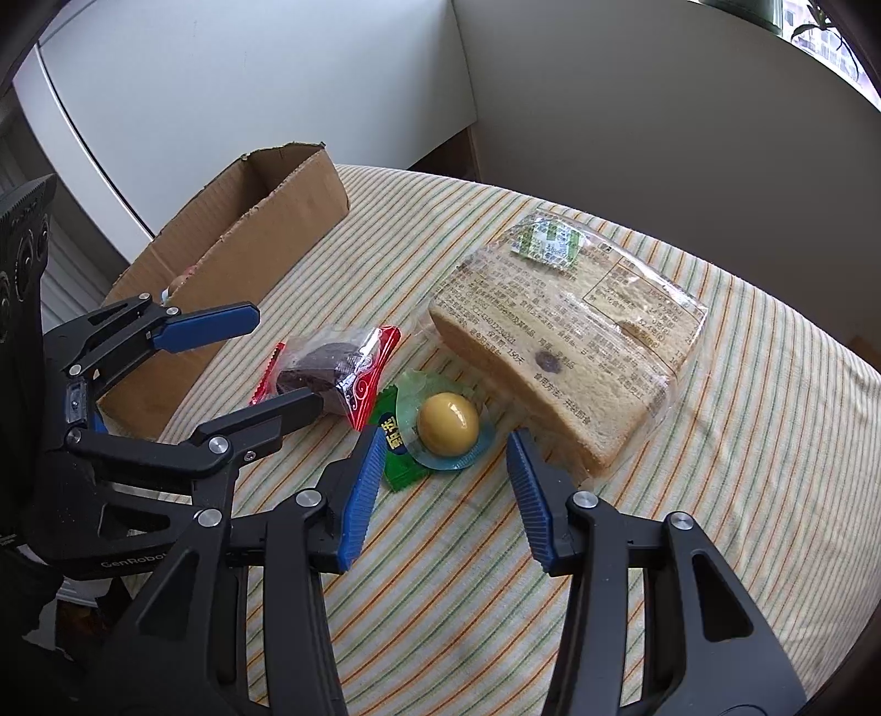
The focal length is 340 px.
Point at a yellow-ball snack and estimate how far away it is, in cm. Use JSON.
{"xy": [447, 423], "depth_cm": 13.3}
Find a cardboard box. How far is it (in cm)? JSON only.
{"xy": [243, 232], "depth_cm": 18.1}
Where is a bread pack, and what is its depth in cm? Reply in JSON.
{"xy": [564, 319], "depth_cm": 12.5}
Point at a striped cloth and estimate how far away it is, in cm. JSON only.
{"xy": [445, 617], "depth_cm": 10.4}
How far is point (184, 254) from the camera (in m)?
0.270
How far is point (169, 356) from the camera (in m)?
0.168
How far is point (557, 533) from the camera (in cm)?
6.8
